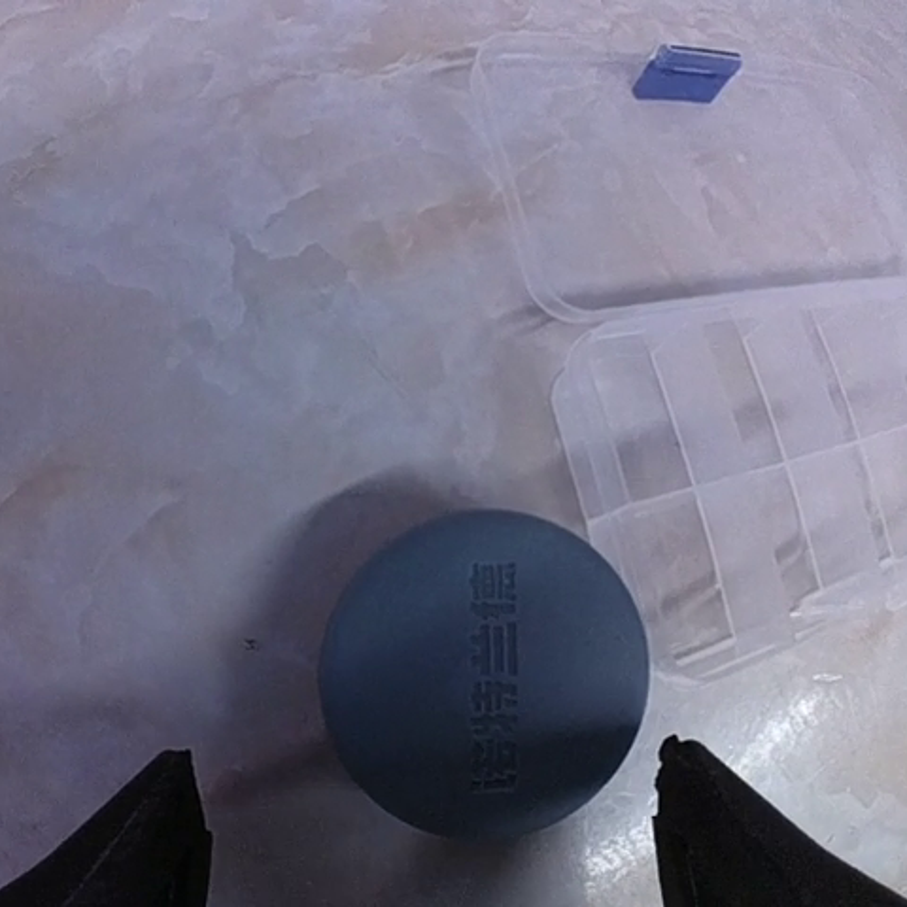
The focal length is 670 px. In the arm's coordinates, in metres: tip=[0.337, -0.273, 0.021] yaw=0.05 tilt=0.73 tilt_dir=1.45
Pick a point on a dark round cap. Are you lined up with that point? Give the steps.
Dark round cap: pixel (484, 666)
Going straight down, the gripper lands at: (429, 785)
Gap right in the image ~ 0.007 m
Gap up in the image ~ 0.019 m
Image right, in the arm's axes = (cos(yaw), sin(yaw)) = (cos(0.05), sin(0.05)) = (0.999, 0.050)
Image up, in the arm's axes = (-sin(yaw), cos(yaw)) = (-0.050, 0.999)
Move = gap right * image right + gap up * image up = 0.007 * (0.999, 0.050) + 0.019 * (-0.050, 0.999) = (0.006, 0.019) m
New position = tip + move = (0.337, -0.273) + (0.006, 0.019) = (0.343, -0.254) m
Distance to move = sqrt(0.006**2 + 0.019**2) = 0.01992 m
Lined up (within 0.02 m)? 0.01992 < 0.02, so yes
